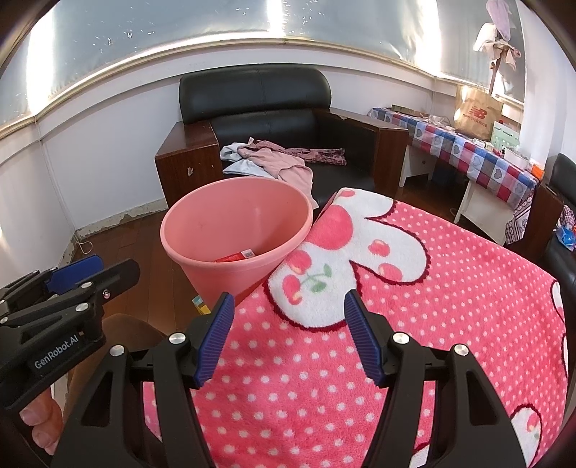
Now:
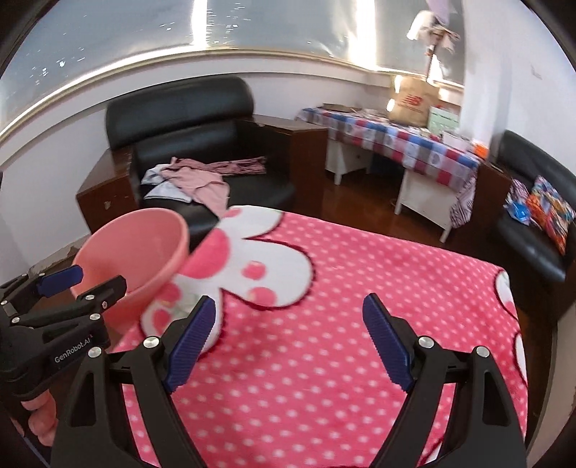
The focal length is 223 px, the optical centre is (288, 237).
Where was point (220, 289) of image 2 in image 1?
[350, 261]
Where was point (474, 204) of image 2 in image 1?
[528, 223]
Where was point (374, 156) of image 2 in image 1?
[438, 164]
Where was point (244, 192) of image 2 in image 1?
[326, 180]
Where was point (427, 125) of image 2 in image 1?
[490, 139]
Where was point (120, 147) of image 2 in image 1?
[195, 120]
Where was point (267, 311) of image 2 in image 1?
[396, 285]
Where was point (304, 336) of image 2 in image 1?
[428, 309]
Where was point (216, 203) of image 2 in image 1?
[301, 187]
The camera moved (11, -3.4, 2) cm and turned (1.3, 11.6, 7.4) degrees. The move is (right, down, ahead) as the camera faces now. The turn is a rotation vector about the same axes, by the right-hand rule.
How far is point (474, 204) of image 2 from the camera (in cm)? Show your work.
Same point in image 1: (528, 223)
Lens distortion: too large to triangulate
Depth ≈ 78.1 cm
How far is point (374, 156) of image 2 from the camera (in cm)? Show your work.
Same point in image 1: (438, 164)
Lens distortion: too large to triangulate
Depth ≈ 174.3 cm
